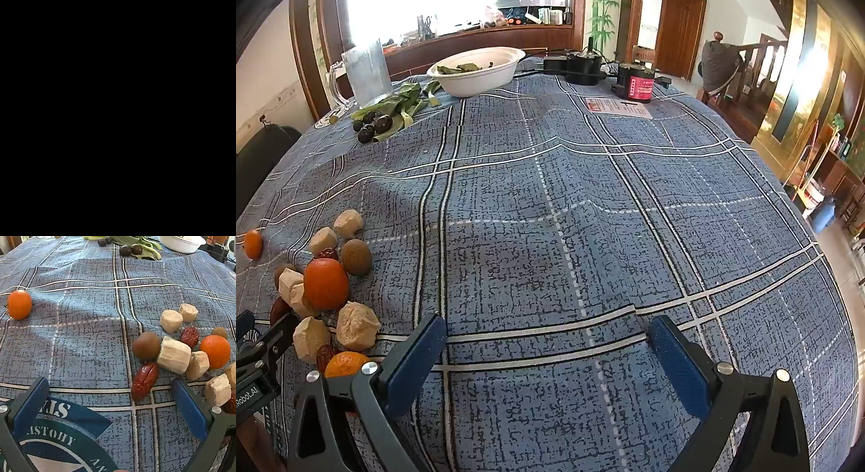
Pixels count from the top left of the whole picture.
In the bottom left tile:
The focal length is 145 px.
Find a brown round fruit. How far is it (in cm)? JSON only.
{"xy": [146, 345], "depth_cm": 11.0}
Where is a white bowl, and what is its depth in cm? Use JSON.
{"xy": [179, 239], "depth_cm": 24.4}
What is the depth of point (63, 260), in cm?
23.9
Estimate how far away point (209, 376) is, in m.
0.110
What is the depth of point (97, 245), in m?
0.292
